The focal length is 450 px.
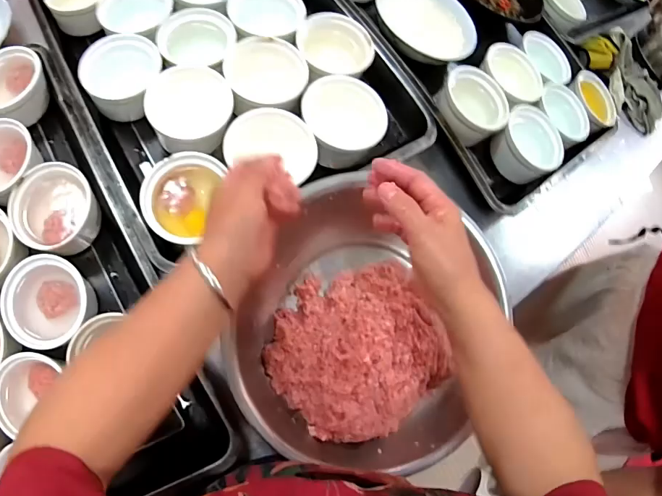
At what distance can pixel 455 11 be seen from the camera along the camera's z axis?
2.031 ft

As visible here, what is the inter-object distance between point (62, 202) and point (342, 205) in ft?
1.081

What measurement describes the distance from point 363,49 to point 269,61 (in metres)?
0.127

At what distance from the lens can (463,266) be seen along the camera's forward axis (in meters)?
0.324

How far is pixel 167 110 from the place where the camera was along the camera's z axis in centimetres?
44.2

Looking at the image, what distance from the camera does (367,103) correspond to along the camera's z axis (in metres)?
0.503

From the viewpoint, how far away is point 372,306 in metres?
0.473

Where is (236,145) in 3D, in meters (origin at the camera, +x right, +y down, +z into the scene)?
(-0.096, -0.108, 0.452)

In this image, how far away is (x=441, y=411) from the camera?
497mm

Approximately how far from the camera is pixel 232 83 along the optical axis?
1.538 ft

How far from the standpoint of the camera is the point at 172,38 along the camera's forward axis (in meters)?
0.472

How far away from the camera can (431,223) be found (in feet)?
1.084

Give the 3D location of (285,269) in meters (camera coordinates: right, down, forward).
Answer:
(-0.051, 0.025, 0.502)

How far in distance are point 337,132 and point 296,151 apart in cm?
5.7

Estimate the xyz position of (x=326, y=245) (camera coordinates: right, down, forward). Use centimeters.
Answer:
(-0.5, -0.3, 51.7)

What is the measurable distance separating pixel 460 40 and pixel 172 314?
1.916 feet
